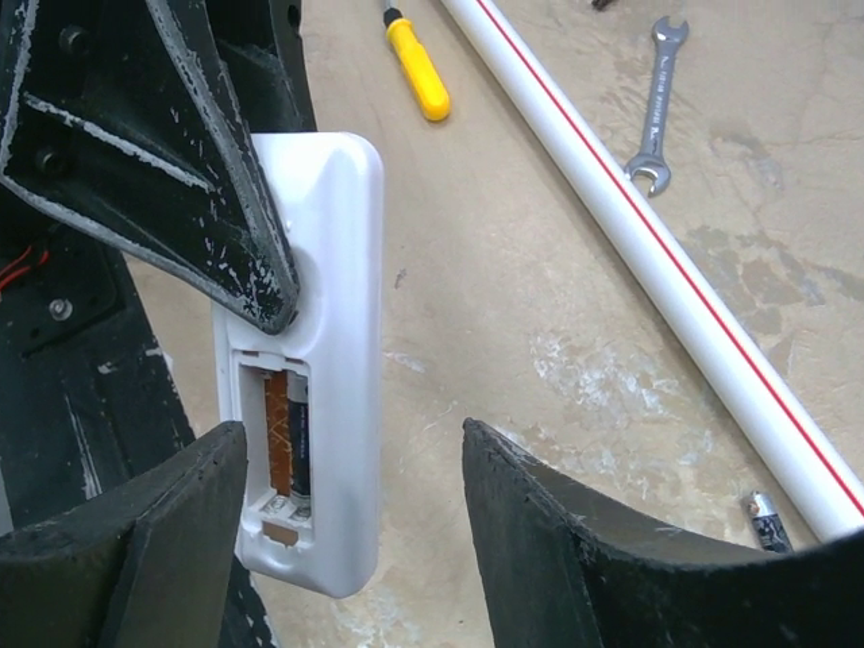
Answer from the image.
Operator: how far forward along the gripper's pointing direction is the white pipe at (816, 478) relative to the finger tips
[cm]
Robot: about 3.4cm
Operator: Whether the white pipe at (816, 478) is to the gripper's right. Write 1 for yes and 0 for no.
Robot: 1
